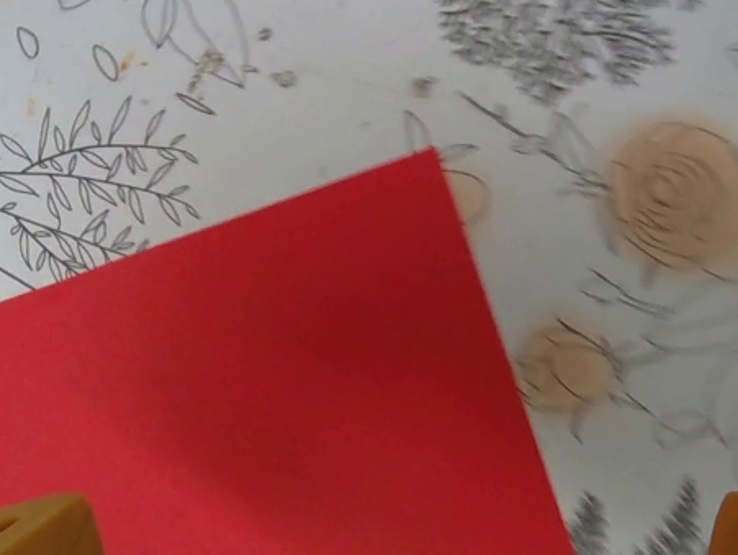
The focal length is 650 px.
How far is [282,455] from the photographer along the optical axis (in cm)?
12.7

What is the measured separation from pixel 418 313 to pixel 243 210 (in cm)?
3.9

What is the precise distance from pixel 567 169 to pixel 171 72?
7.8 centimetres

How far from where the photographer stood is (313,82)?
12.4 centimetres

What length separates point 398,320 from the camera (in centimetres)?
12.4

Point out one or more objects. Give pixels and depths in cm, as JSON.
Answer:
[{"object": "sheet", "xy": [254, 455], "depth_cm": 12.7}]

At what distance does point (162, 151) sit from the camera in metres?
0.127

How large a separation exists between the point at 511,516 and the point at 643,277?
0.174ft

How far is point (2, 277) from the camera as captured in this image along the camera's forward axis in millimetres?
130

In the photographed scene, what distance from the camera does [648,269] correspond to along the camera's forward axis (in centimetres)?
12.0

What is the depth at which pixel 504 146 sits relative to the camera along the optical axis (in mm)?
121

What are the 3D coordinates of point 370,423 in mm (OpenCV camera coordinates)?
(0, 28, 125)

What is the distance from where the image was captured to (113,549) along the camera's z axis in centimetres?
13.1

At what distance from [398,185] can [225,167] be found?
3.4 cm

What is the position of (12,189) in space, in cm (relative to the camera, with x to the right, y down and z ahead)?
(-7.0, -1.7, 12.9)
